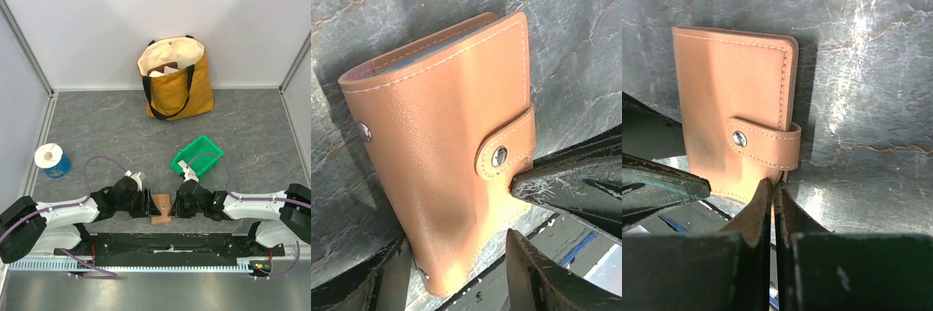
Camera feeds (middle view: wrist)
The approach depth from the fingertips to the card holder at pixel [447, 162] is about 8 mm.
